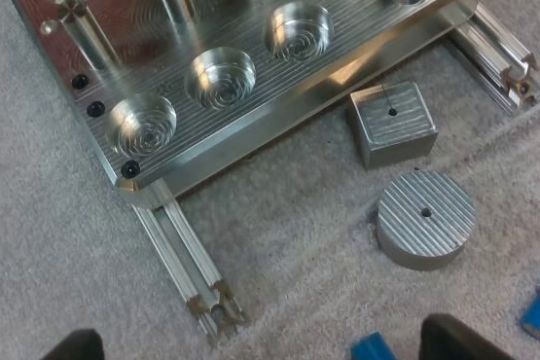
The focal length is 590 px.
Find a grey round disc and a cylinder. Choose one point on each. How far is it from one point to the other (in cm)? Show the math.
Grey round disc: at (426, 214), depth: about 31.8 cm
Cylinder: at (80, 24), depth: about 31.7 cm
Difference across the image: about 21.0 cm
Depth difference = 31.8 - 31.7 = 0.1 cm
Total distance = sqrt(difference across the image^2 + depth difference^2) = sqrt(21.0^2 + 0.1^2) = 21.0 cm
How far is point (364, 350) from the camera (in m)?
0.309
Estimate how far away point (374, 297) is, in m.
0.332
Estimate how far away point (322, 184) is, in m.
0.363
